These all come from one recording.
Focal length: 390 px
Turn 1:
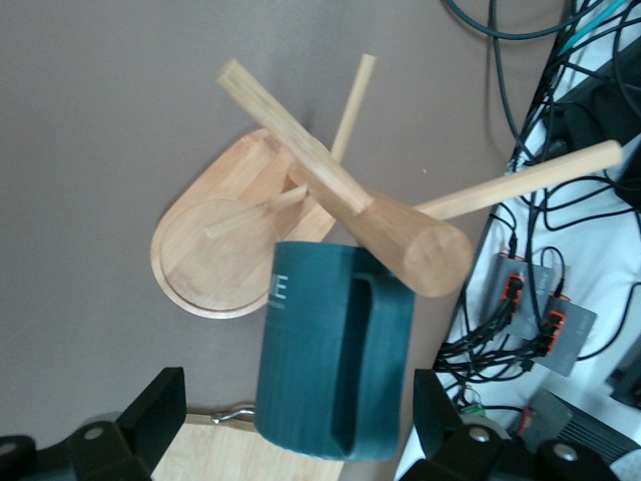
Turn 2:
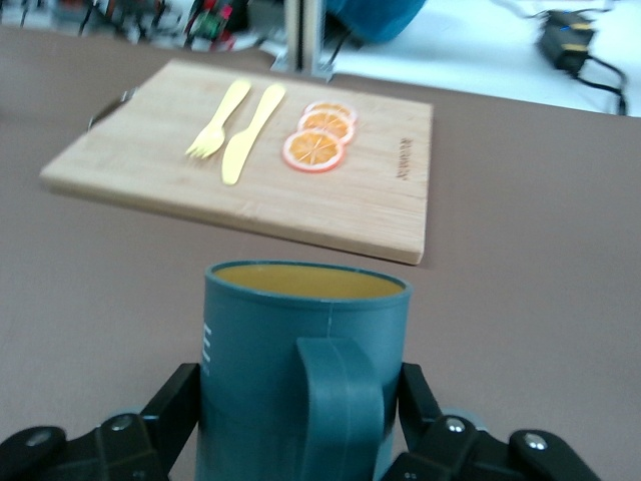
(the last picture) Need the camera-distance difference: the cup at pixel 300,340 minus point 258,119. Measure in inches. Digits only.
-11.3
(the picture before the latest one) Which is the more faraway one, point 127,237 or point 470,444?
point 127,237
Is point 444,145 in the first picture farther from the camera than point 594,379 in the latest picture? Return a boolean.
true
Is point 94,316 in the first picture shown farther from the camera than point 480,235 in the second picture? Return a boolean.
true
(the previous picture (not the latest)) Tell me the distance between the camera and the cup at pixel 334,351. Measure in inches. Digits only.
6.8
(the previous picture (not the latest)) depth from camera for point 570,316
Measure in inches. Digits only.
19.0
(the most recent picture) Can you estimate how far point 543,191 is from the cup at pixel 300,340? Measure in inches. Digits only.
14.1
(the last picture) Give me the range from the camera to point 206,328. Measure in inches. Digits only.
5.0
